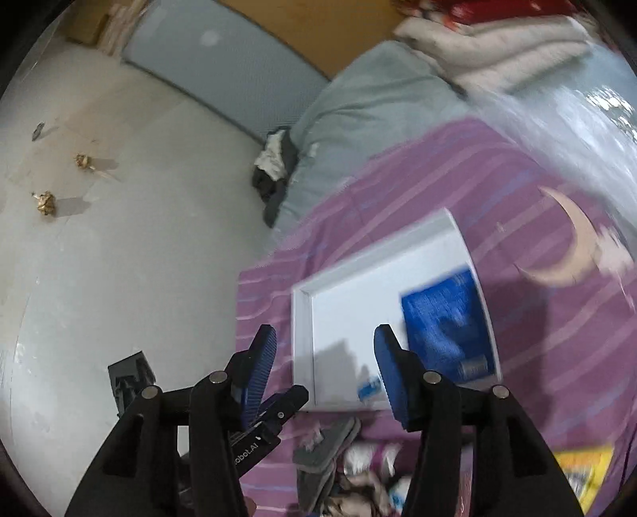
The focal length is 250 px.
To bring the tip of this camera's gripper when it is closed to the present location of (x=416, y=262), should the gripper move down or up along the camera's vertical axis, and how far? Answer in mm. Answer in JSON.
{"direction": "up", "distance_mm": 42}

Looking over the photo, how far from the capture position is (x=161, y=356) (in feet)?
1.43

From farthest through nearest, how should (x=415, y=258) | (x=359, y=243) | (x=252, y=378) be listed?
(x=359, y=243)
(x=415, y=258)
(x=252, y=378)

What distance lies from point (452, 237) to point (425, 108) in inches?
15.39

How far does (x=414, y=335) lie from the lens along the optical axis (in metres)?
0.26

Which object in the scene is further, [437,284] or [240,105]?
[240,105]

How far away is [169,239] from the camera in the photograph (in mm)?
557

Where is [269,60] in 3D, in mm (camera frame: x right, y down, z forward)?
(-214, -814, 689)

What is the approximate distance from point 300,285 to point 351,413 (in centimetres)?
20.8

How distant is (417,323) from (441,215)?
0.13 metres

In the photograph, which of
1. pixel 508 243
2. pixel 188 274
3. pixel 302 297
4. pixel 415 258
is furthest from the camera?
pixel 188 274

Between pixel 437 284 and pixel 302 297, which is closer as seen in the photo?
pixel 437 284

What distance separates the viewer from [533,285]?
173 mm

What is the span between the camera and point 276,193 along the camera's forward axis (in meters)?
0.80

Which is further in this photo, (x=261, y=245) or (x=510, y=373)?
(x=261, y=245)

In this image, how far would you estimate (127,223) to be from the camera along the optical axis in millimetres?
468

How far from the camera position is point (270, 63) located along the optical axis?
0.70 metres

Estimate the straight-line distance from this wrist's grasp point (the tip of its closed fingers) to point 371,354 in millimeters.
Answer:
184

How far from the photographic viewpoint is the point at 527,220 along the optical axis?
0.19 m

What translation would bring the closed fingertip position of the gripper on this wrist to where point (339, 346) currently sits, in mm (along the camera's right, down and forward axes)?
(21, 75, 198)

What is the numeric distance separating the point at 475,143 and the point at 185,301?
2.203ft

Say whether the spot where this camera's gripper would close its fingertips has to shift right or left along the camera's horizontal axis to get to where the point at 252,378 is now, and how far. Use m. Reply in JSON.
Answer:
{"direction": "left", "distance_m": 0.027}

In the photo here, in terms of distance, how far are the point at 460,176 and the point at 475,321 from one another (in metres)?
0.18

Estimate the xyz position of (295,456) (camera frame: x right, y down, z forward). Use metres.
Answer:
(-0.035, 0.233, 0.234)

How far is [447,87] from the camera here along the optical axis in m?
0.43

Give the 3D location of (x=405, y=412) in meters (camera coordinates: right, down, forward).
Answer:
(0.026, 0.046, 0.065)

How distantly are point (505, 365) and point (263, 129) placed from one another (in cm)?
116.3
